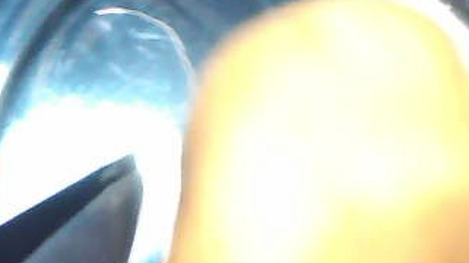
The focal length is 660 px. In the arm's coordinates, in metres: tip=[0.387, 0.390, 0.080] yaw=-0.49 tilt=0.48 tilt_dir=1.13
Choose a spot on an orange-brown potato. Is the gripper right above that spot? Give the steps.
Orange-brown potato: pixel (349, 184)
Spot straight below the gripper: (323, 164)
Error right in the picture: about 0.004 m
Error up in the picture: about 0.001 m
Picture right, in the arm's axes = (cos(yaw), sin(yaw)) = (cos(-0.49), sin(-0.49)) = (0.882, -0.471)
Picture up, in the arm's axes = (-sin(yaw), cos(yaw)) = (0.471, 0.882)
Move = error right * picture right + error up * picture up = 0.004 * (0.882, -0.471) + 0.001 * (0.471, 0.882) = (0.004, -0.001) m
New position = tip + move = (0.387, 0.390) + (0.004, -0.001) = (0.391, 0.389) m
Length of the move = sqrt(0.004^2 + (-0.001)^2) = 0.004 m
Lined up (within 0.02 m)? 0.004 < 0.02, so yes
